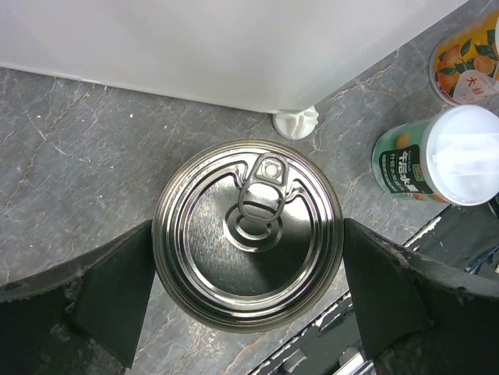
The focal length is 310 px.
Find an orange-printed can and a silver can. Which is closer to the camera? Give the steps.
Orange-printed can: pixel (463, 62), depth: about 24.1 cm
Silver can: pixel (248, 222), depth: about 12.9 cm
Comparison: 12.9 < 24.1
Closer to the camera: silver can
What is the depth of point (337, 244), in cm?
13.2
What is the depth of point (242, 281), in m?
0.127
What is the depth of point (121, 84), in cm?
21.4
